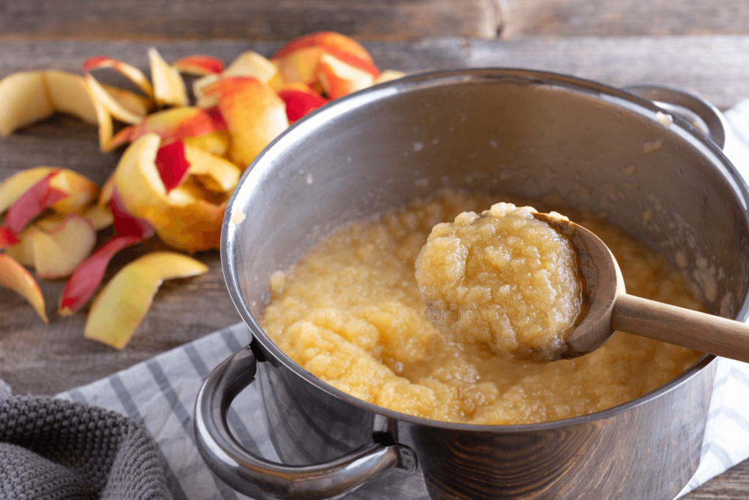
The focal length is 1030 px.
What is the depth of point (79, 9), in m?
0.704
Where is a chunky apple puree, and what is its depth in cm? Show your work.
Pixel: (440, 375)
Edge pixels: (270, 303), (695, 360)
Size in pixels = √((695 − 270)² + (360 − 303)²) = 429 px
Actual size ≈ 19.2 cm
Depth = focal length × actual size / size in pixels = 1030 × 19.2 / 429 = 46.1 cm
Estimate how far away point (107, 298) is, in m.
0.521
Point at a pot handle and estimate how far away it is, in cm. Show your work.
Pixel: (687, 110)
Edge pixels: (625, 87), (728, 132)
Size in pixels = √((728 − 625)² + (132 − 87)²) = 112 px
Actual size ≈ 5.5 cm
Depth = focal length × actual size / size in pixels = 1030 × 5.5 / 112 = 50.6 cm
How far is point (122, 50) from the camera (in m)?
0.666
